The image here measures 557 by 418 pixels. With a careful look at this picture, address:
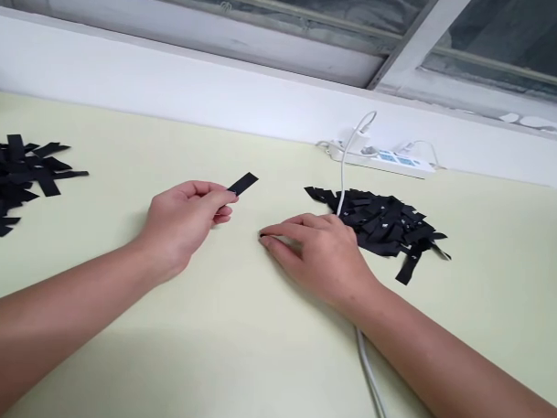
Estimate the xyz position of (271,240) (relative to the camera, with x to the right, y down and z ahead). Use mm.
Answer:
(-9, 47, 337)

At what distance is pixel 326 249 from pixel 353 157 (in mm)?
370

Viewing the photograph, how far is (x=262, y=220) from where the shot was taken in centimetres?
38.9

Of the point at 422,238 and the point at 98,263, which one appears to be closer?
the point at 98,263

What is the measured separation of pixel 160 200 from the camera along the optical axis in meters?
0.271

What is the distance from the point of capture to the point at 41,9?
1.432ft

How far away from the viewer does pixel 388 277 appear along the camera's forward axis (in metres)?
0.371

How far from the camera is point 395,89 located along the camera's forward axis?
2.044 ft

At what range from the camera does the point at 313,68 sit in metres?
0.594

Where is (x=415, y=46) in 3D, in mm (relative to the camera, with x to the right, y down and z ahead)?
(254, -404, 565)

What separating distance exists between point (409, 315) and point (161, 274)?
0.697ft

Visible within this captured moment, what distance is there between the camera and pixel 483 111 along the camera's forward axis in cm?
70.8

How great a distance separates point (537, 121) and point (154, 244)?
936 millimetres

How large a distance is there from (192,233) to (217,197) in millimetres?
53

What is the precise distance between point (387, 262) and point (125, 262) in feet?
1.025

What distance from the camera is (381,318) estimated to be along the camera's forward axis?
0.260 m

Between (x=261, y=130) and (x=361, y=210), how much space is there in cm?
28.8

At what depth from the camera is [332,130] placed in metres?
0.623

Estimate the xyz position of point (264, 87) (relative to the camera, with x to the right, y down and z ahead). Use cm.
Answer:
(-2.6, -29.5, 52.4)
